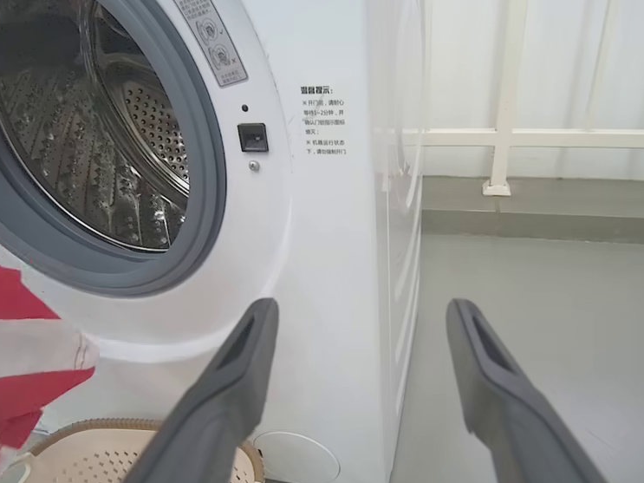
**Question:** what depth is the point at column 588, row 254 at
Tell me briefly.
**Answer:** Close to 37.5 inches.

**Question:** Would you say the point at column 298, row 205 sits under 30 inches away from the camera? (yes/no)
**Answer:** yes

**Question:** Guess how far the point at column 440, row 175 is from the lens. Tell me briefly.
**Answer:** Around 47.7 inches.

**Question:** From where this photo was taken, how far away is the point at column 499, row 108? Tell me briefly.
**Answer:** 39.9 inches from the camera.

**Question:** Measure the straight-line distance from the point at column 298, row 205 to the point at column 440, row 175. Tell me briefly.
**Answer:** Around 38.1 inches.

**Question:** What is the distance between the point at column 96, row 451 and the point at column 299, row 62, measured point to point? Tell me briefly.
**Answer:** roughly 20.0 inches

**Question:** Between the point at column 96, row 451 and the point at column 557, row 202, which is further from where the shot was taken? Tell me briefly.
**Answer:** That's the point at column 557, row 202.

